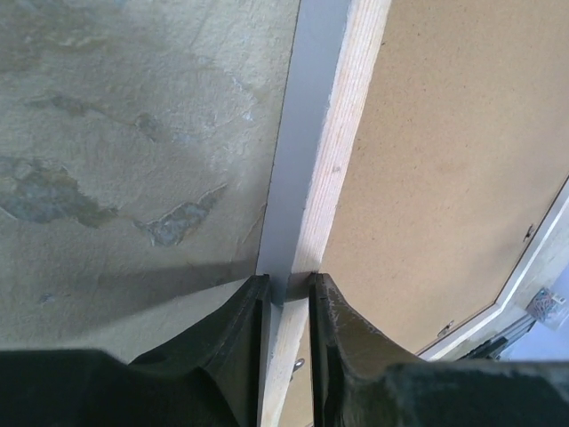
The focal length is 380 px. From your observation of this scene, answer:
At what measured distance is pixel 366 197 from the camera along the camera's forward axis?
0.17m

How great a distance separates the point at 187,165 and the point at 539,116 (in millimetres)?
234

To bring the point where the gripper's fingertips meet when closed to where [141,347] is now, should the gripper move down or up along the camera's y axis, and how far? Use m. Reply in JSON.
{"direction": "down", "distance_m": 0.022}

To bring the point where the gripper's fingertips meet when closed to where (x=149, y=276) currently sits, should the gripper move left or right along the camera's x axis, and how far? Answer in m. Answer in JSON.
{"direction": "left", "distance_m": 0.046}

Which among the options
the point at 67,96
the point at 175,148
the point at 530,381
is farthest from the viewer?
the point at 175,148

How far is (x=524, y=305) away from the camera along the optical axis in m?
0.62

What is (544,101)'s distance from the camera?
23.0 cm

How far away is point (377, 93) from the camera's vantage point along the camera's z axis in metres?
0.14

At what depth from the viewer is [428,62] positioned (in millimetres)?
148

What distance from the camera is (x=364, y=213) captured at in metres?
0.17

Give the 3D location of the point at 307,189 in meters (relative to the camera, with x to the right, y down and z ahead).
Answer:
(0.008, -0.008, 0.128)

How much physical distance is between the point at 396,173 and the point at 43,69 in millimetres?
136

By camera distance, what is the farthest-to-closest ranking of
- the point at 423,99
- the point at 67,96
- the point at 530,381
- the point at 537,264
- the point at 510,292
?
the point at 537,264 > the point at 510,292 > the point at 423,99 > the point at 67,96 > the point at 530,381

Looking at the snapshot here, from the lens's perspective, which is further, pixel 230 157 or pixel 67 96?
pixel 230 157

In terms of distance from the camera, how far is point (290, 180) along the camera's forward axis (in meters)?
0.13

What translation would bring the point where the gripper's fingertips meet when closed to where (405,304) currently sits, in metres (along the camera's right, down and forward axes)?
(0.081, 0.037, 0.110)

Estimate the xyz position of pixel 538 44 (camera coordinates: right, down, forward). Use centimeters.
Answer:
(13.4, -8.9, 19.1)

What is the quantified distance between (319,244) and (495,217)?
0.656 ft

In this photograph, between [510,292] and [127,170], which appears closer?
[127,170]

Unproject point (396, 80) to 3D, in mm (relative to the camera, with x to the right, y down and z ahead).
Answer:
(43, -50, 142)

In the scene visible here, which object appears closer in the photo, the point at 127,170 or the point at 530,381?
the point at 530,381

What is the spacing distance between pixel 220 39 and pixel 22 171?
2.22 inches

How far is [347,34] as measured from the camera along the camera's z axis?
105 mm

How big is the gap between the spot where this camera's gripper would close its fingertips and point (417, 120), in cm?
8.7

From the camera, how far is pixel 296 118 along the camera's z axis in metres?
0.12

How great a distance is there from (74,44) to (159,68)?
0.060 feet
